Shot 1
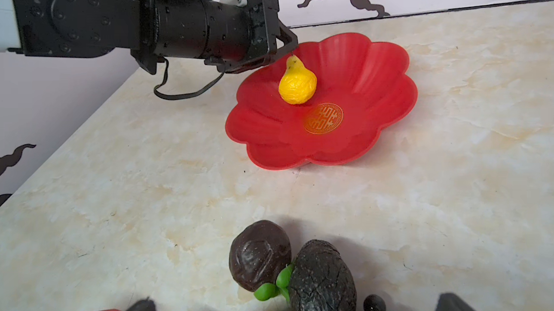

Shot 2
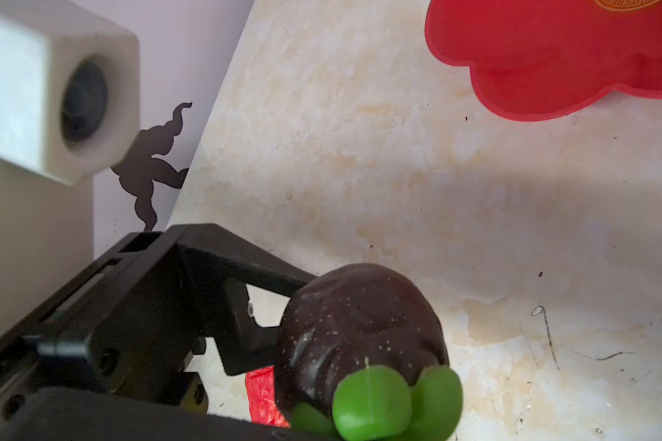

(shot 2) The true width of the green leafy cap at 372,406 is 21 millimetres.
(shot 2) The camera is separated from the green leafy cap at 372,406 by 94 millimetres.
